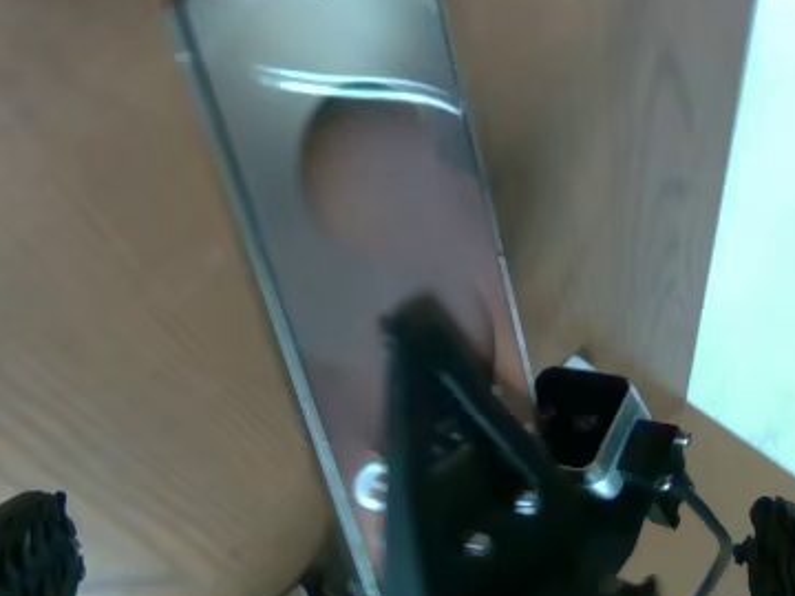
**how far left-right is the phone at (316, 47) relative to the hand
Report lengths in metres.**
It's 0.024 metres to the left.

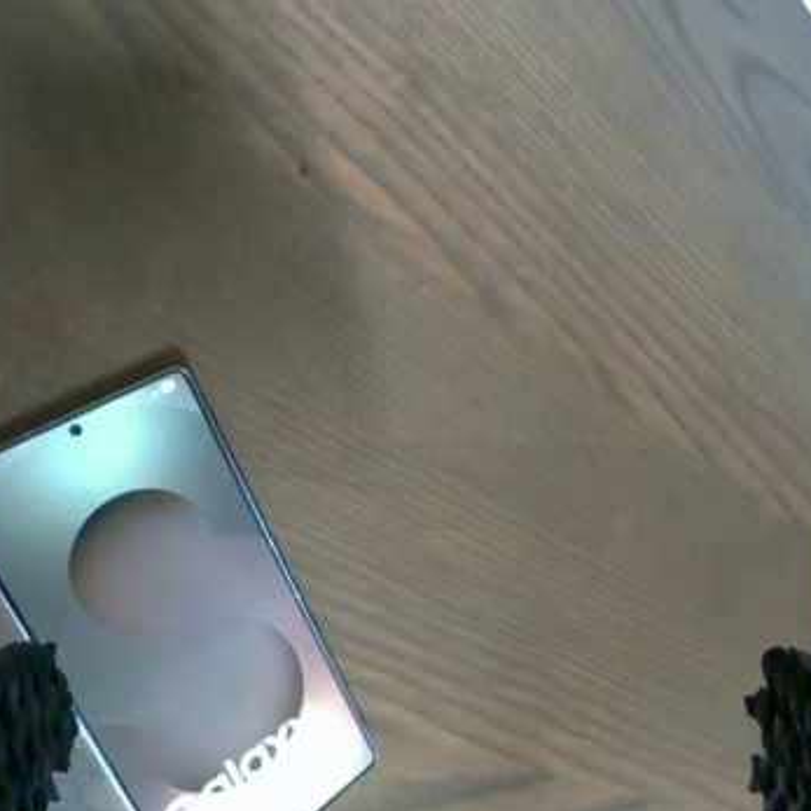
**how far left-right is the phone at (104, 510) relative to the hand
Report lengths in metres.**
It's 0.098 metres to the left.

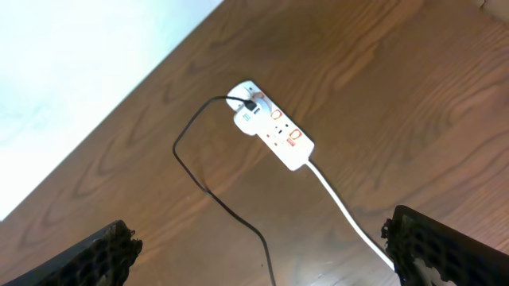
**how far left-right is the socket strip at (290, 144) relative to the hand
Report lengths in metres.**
It's 0.069 metres to the right.

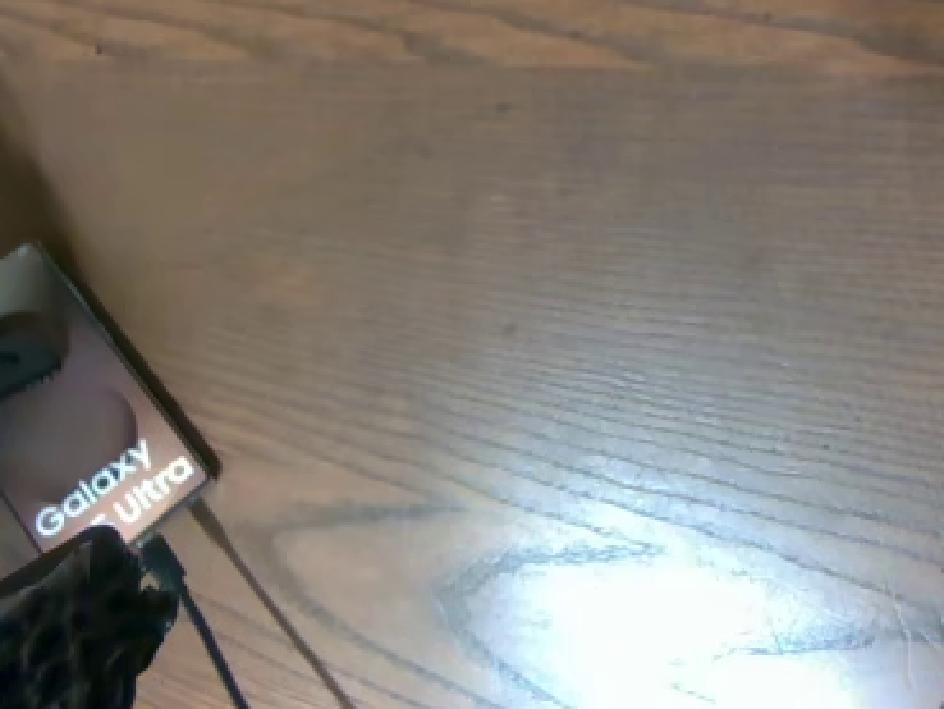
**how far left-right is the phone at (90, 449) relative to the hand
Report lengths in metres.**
It's 0.204 metres to the left.

